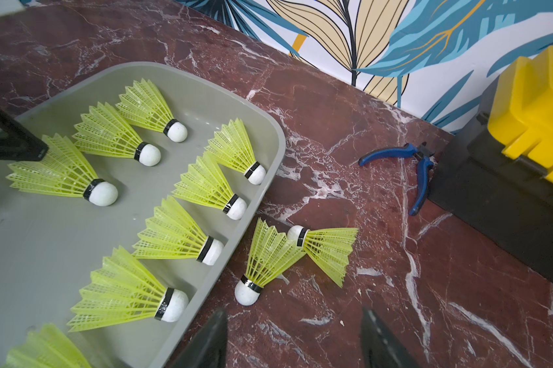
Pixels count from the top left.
Pushing the pliers near (406, 152) over toward the neon yellow-green plastic shuttlecock near (46, 366): left or right, camera view? Answer: Left.
If the wrist camera rolled 180 degrees about its lens axis, on which side of the pliers near (406, 152) would the neon yellow-green plastic shuttlecock near (46, 366) appear, right or left? Answer: Right.
From the viewpoint of someone looking out from the camera, is the shallow grey-beige plastic tray near (50, 238) on their right or left? Answer: Left.
